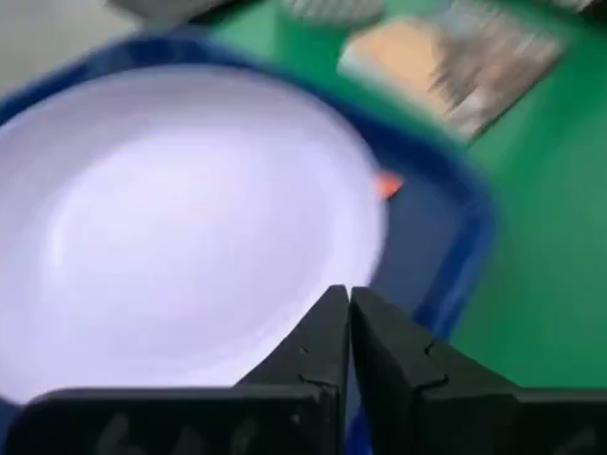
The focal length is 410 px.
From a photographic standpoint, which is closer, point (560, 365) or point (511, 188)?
point (560, 365)

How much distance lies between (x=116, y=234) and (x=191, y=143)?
0.344 ft

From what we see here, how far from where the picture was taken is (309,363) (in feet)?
0.208

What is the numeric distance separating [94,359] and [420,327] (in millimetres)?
245

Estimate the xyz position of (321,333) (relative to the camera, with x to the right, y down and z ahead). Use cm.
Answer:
(0.3, 1.9, 7.5)

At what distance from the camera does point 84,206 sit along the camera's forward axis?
1.061 ft

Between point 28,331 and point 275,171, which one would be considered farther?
point 275,171

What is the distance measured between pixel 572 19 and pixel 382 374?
74.3 centimetres

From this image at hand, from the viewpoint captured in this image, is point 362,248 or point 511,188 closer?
point 362,248

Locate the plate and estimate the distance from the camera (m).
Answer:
(147, 215), 0.326 m

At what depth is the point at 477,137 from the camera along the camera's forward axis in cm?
42.7

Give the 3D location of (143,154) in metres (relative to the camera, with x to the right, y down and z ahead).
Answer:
(-0.139, -0.064, 0.360)

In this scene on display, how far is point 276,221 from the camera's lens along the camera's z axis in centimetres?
32.7

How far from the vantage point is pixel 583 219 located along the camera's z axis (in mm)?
374

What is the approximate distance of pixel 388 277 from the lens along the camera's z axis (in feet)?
1.008

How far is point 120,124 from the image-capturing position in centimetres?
35.2

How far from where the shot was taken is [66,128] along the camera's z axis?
1.086ft

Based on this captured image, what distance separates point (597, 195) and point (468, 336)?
0.749 feet
